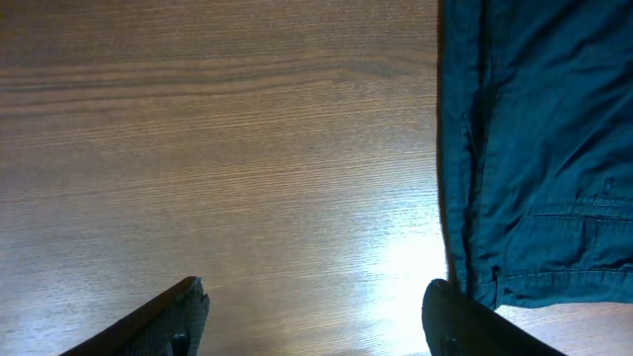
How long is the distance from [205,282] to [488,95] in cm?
30.7

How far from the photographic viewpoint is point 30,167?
26.9 centimetres

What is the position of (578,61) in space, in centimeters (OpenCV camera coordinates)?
(22.9, -10.0, 27.6)

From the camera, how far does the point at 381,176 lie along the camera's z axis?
29.9 cm

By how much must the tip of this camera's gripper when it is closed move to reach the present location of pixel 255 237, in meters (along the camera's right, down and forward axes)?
(-0.054, 0.022, 0.207)

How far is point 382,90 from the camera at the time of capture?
0.921 ft

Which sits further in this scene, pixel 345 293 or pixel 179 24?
pixel 345 293

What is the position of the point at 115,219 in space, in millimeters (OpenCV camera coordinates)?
(-178, 37, 285)

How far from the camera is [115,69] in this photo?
0.844 feet

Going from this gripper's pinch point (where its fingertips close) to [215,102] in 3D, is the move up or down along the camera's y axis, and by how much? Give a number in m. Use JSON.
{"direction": "up", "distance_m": 0.098}

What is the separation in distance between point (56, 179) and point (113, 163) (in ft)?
0.16

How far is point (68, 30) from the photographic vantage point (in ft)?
0.81

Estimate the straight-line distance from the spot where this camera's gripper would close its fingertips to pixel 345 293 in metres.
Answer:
0.25

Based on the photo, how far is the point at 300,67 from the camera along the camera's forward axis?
0.27 metres

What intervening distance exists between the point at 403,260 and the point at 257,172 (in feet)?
0.55

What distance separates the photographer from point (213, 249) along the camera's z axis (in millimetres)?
301

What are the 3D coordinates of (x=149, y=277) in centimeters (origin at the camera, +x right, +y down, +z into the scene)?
(-15.5, 9.4, 30.1)

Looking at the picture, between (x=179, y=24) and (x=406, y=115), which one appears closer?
(x=179, y=24)

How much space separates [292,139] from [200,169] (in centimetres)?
8.5

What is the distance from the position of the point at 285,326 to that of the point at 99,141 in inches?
9.63

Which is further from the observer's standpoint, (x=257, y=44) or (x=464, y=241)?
(x=464, y=241)

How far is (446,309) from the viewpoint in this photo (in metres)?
0.08

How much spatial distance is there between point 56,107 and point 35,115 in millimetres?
19

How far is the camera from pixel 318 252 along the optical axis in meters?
0.31

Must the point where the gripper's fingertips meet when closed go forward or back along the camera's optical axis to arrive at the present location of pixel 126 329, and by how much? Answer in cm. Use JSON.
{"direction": "back", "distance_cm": 3.3}
